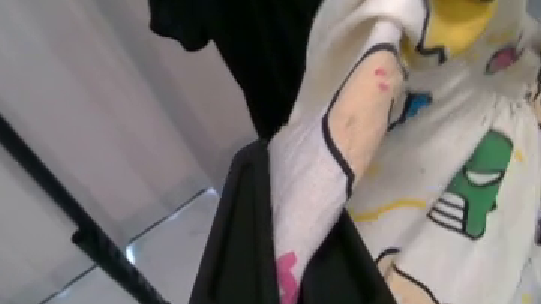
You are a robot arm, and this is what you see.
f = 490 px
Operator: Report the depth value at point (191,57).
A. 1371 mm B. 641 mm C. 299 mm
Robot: A
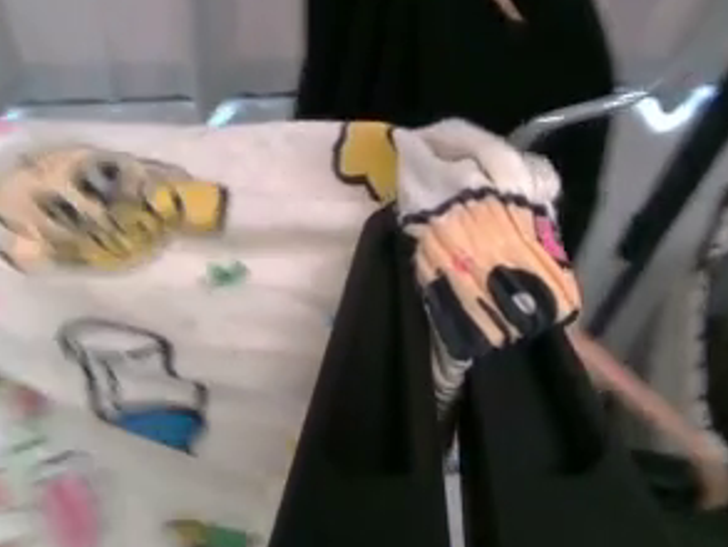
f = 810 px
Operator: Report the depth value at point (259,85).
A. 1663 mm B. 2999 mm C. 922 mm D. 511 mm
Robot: A
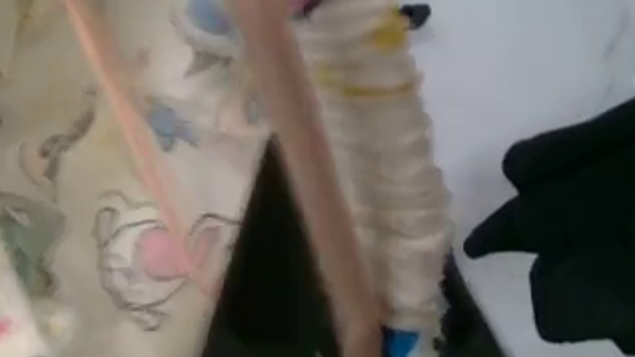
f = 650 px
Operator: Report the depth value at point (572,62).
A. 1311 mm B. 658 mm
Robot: A
